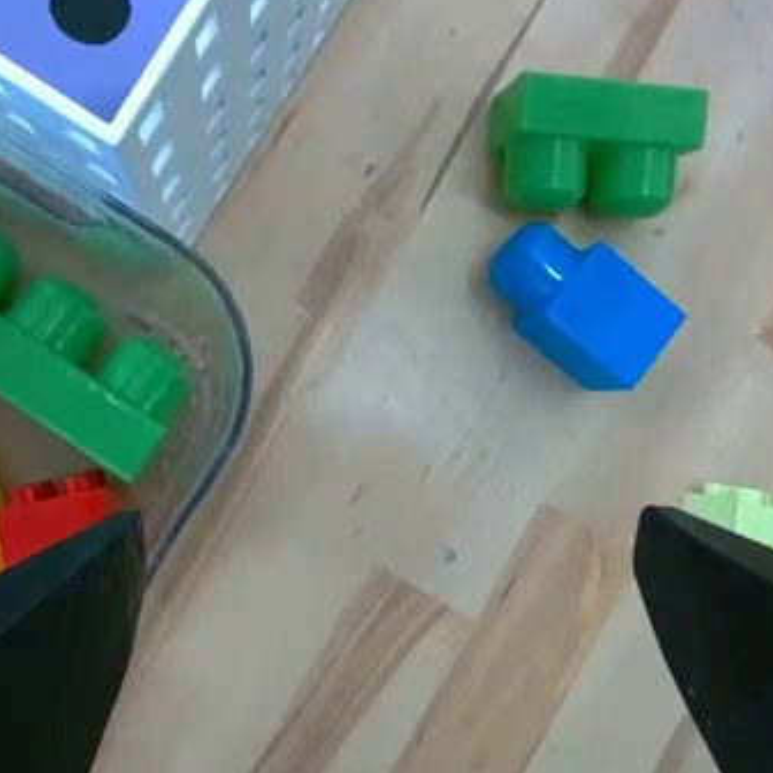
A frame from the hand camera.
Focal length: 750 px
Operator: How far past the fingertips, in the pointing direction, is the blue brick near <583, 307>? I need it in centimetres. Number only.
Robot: 13.5
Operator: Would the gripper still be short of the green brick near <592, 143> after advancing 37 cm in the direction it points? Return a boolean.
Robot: False
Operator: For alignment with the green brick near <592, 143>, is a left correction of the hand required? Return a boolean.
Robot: False
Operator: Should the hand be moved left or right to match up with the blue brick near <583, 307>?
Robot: right
